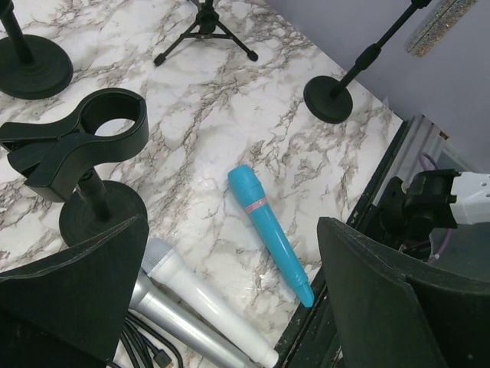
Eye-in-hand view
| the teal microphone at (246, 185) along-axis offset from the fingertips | 0.212 m |
